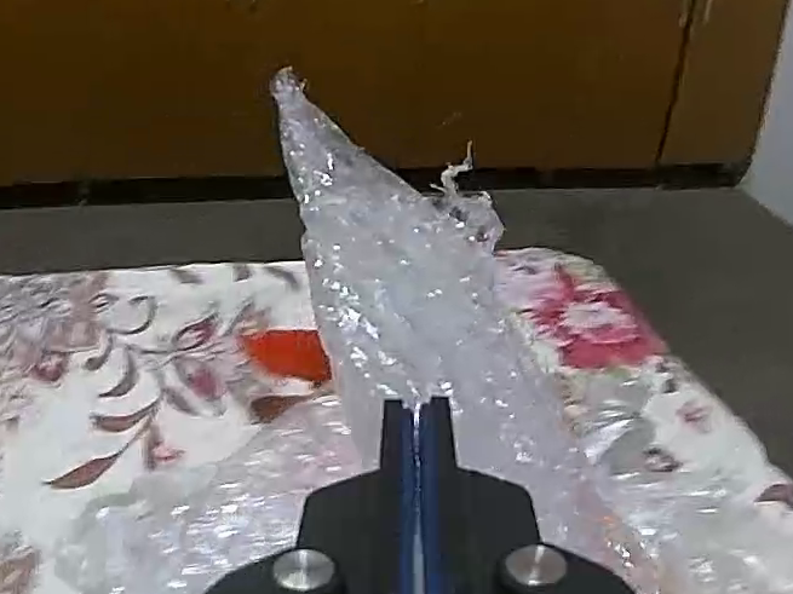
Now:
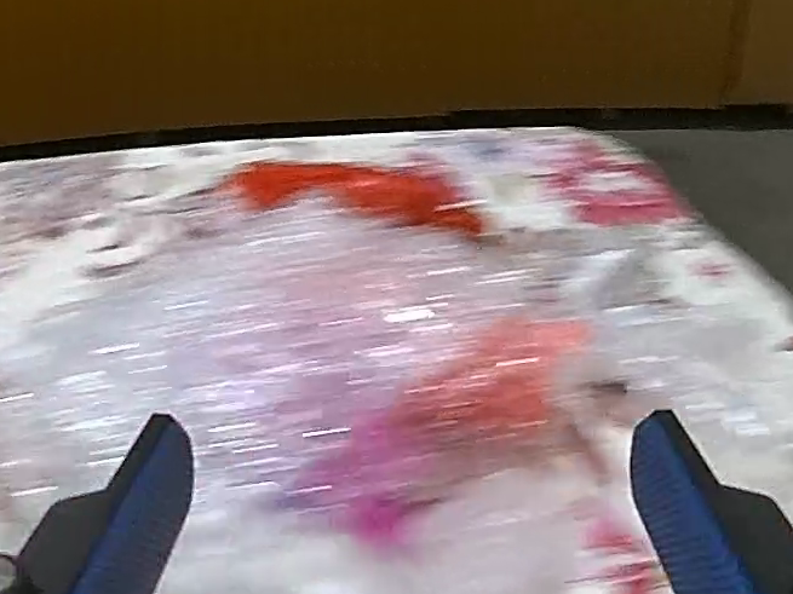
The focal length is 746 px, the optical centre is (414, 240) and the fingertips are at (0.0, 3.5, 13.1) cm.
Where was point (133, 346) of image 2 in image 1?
[194, 543]
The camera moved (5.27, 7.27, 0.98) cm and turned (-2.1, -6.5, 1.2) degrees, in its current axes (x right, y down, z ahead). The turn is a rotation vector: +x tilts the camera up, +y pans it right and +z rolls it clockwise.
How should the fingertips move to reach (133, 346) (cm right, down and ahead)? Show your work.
Match in image 1: (194, 543)
Lens distortion: too large to triangulate
Depth ≈ 23.7 cm
Right of the camera ≈ -9.5 cm
Down from the camera ≈ 3.6 cm
Offset = (right, down, depth) - fingertips = (-9.5, 3.6, 23.7) - (0.0, 3.5, 13.1) = (-9.5, 0.1, 10.6) cm
Between the fingers? no
